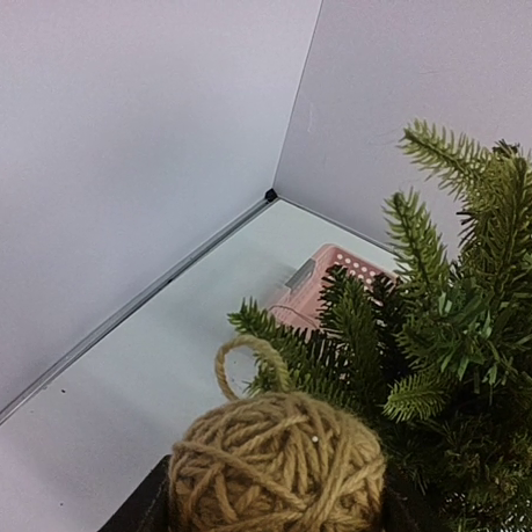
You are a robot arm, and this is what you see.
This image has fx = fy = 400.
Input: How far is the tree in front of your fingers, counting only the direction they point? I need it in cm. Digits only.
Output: 3.1
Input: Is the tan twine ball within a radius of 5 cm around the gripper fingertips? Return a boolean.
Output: true
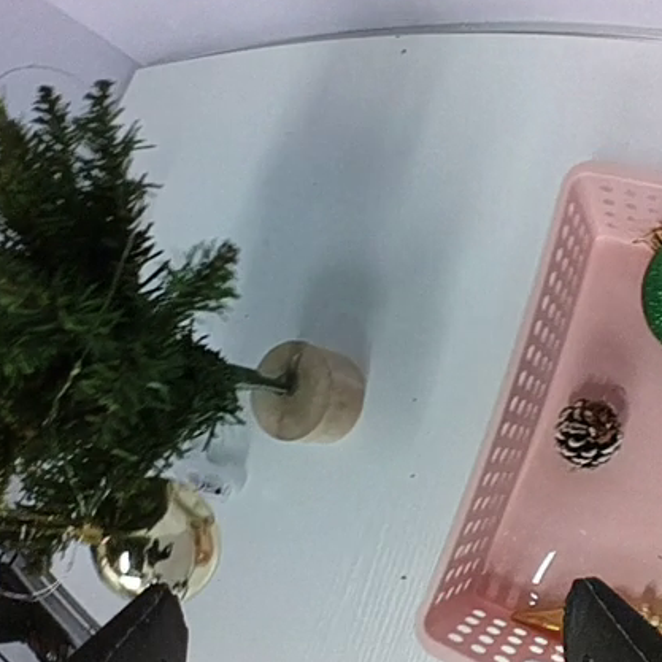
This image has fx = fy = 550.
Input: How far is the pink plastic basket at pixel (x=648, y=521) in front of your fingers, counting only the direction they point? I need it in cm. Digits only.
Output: 15.8
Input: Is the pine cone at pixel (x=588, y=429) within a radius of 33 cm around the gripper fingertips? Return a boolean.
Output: true
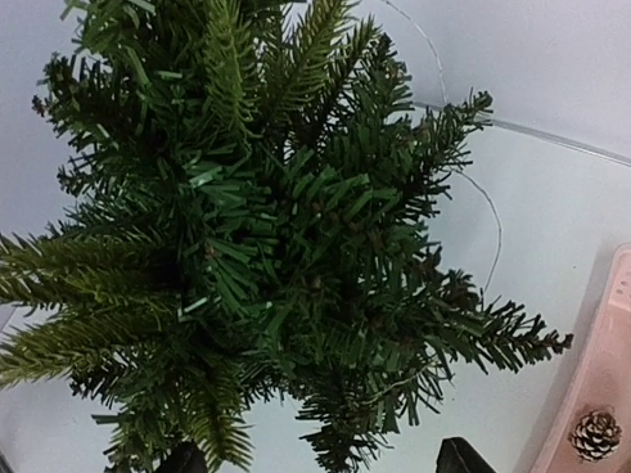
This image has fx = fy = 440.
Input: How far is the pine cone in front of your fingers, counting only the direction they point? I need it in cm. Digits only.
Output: 11.9
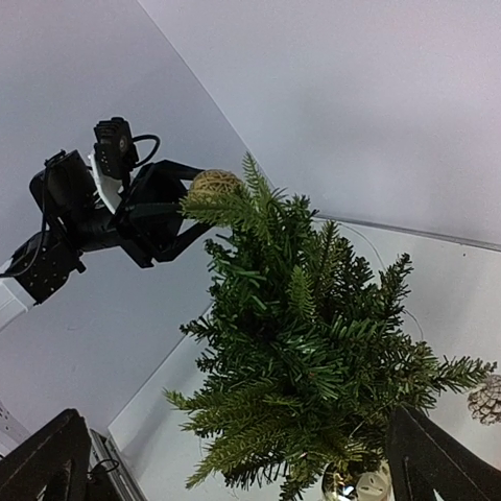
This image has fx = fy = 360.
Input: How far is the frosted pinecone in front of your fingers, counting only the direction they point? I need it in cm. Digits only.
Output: 8.1
